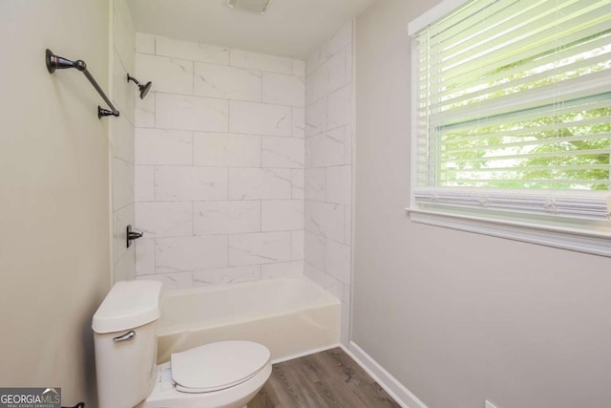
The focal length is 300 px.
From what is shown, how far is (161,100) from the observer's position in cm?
247

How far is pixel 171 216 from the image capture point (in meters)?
2.55

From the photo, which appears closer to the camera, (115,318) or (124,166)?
(115,318)

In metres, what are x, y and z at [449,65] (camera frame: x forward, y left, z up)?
(1.45, -0.69, 0.66)

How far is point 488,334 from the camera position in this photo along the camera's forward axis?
1.29 metres

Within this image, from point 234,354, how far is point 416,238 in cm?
113

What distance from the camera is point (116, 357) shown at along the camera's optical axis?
1168 mm

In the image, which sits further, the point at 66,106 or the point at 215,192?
the point at 215,192

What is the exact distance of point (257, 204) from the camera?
9.30ft

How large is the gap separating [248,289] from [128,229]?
1148mm

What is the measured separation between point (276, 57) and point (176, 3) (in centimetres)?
101

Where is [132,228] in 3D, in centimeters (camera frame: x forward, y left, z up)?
(234, 134, -19)

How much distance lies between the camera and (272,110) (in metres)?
2.84

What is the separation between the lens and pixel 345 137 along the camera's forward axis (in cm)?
230

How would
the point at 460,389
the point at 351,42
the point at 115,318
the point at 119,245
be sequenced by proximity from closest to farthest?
the point at 115,318 < the point at 460,389 < the point at 119,245 < the point at 351,42

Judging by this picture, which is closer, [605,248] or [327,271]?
[605,248]

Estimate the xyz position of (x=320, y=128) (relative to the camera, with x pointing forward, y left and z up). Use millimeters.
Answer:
(2656, -130, 662)

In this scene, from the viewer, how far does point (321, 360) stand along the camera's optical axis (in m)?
2.19

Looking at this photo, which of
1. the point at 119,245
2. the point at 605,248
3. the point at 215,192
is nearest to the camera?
the point at 605,248

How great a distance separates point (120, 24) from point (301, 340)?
2.41 m

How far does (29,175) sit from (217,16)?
185cm

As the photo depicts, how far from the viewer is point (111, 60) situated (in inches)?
63.9

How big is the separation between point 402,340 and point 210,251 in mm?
1727
